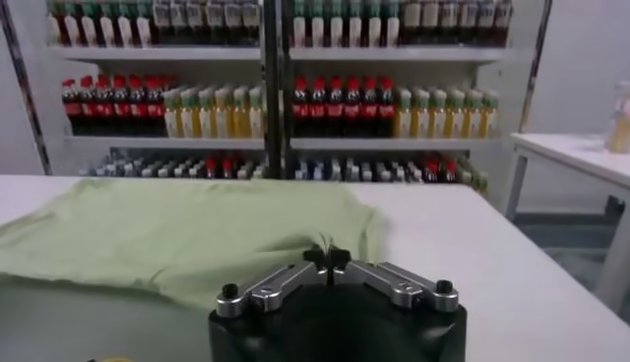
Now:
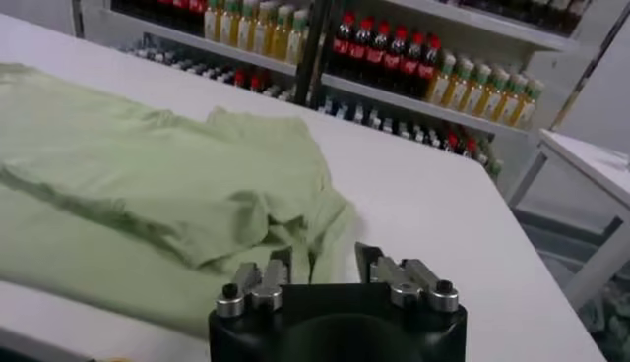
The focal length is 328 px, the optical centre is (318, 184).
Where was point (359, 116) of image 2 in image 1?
[337, 169]
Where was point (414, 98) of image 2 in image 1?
[384, 138]
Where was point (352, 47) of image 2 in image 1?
[312, 108]
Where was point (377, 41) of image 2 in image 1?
[333, 96]
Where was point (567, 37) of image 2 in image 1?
[502, 48]
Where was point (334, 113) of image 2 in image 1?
[311, 173]
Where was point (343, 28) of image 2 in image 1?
[298, 93]
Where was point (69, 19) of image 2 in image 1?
[35, 155]
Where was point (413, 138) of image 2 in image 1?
[395, 175]
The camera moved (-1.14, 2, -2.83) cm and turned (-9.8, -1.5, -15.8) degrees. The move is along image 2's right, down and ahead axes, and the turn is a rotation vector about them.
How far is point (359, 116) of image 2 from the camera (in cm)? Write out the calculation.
In image 1: (337, 169)
Lens distortion: small
With the camera's turn undone = (337, 169) rotated by (9.8, 1.5, 15.8) degrees = (357, 120)
Disparity in y = 120 - 116 = 4 px, too small to triangulate
Estimated depth ≈ 141.8 cm
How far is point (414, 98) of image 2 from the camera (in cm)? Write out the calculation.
In image 1: (384, 138)
Lens distortion: small
With the camera's turn undone = (384, 138) rotated by (9.8, 1.5, 15.8) degrees = (414, 101)
Disparity in y = 101 - 98 = 3 px, too small to triangulate
Estimated depth ≈ 134.4 cm
